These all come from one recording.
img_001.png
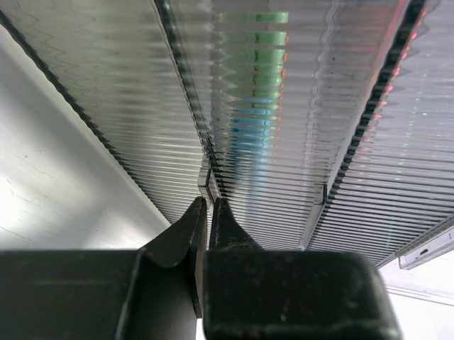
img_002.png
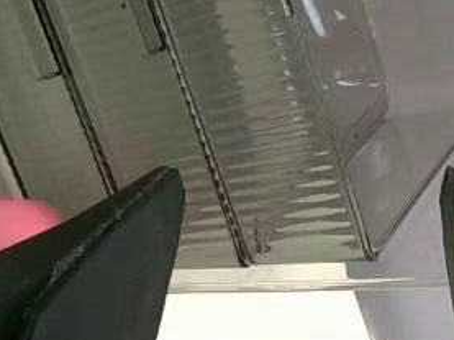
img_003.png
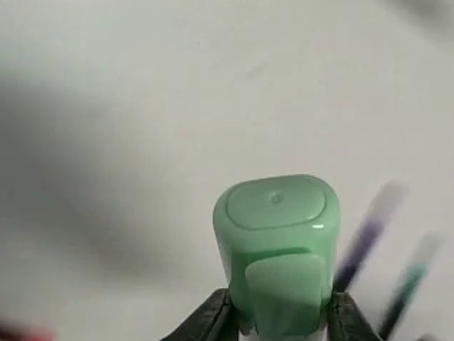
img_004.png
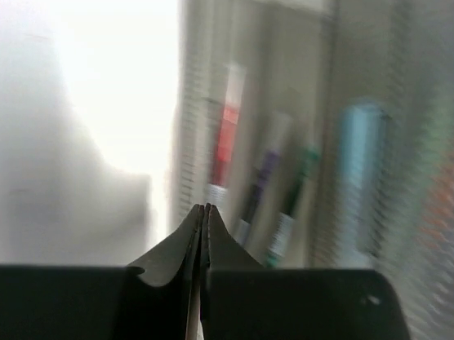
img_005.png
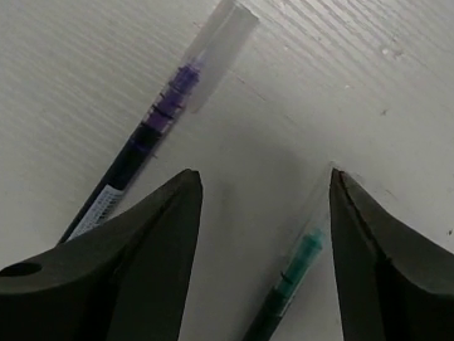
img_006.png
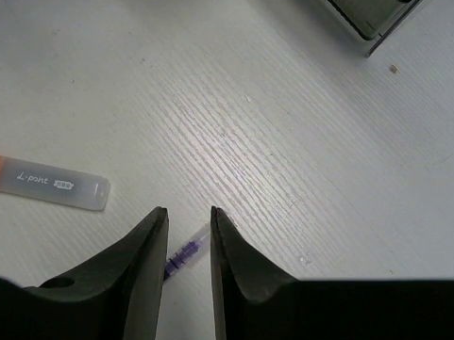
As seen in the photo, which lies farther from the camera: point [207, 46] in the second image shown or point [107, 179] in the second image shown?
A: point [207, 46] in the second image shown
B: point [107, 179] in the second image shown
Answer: B: point [107, 179] in the second image shown
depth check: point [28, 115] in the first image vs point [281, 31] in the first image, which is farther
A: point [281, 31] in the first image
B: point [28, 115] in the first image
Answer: B: point [28, 115] in the first image
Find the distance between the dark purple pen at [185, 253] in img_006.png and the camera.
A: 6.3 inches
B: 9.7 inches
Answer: B: 9.7 inches
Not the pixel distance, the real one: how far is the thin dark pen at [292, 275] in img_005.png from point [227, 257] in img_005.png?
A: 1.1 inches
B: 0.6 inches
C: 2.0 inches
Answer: A: 1.1 inches
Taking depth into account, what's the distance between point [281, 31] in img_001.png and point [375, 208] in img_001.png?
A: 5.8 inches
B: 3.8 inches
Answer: B: 3.8 inches
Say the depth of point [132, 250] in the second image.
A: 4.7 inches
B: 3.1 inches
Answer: A: 4.7 inches
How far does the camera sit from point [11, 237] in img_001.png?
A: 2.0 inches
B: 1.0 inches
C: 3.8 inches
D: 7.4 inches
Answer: C: 3.8 inches
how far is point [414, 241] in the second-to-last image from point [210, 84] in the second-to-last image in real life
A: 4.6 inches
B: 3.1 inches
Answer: A: 4.6 inches
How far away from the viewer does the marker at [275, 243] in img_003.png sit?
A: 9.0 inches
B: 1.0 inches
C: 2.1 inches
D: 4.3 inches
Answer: D: 4.3 inches
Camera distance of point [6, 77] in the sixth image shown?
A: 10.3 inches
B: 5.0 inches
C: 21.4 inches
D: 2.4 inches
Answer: A: 10.3 inches
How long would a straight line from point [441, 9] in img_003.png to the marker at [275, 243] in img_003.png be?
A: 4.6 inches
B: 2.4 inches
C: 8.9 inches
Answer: C: 8.9 inches
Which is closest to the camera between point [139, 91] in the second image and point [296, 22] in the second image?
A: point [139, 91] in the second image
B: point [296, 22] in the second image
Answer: B: point [296, 22] in the second image
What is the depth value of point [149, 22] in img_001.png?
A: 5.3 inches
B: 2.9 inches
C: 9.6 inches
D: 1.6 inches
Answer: B: 2.9 inches
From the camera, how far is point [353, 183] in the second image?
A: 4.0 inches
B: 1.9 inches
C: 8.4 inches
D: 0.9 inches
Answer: C: 8.4 inches
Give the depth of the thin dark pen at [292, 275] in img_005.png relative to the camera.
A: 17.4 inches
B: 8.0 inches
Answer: B: 8.0 inches
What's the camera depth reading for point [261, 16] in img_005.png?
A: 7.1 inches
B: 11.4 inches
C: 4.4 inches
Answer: A: 7.1 inches
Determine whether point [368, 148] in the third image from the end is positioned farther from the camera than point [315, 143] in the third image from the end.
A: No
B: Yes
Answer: A: No
